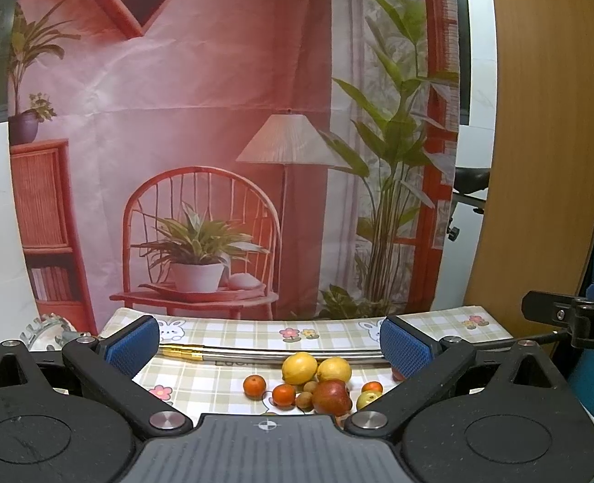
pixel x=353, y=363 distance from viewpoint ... 60.7 cm
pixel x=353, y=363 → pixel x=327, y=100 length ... 59.4 cm
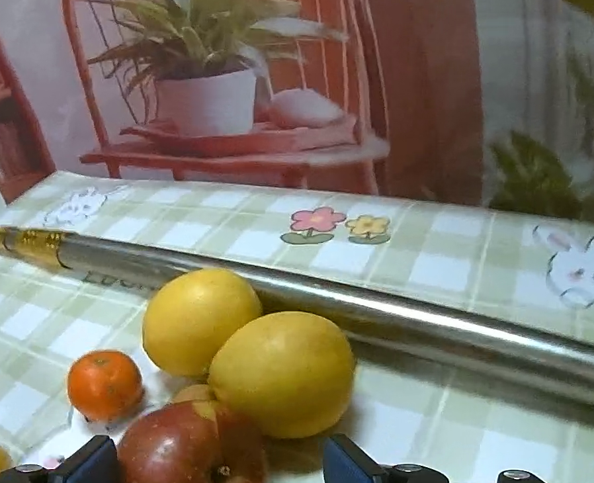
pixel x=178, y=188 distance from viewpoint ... 46.9 cm
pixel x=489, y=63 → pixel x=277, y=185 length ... 30.9 cm
